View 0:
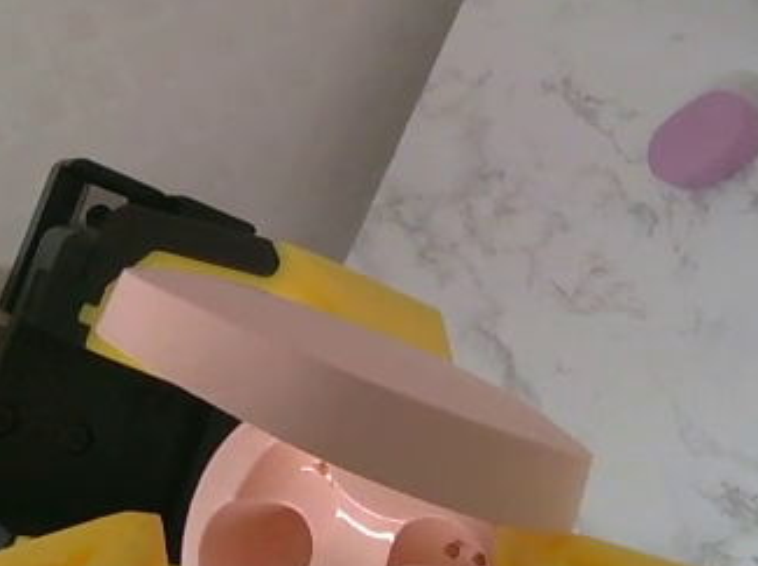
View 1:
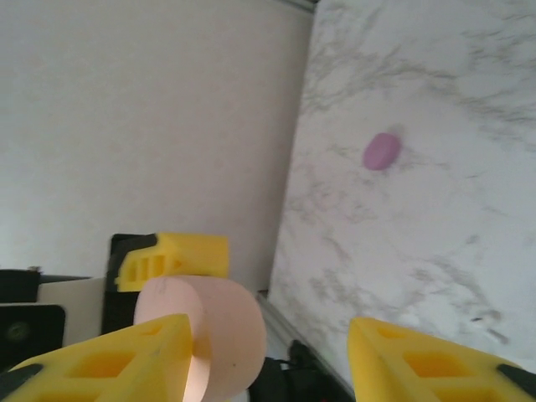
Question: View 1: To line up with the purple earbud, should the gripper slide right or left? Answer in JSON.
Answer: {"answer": "right"}

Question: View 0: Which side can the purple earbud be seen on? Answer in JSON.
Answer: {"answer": "right"}

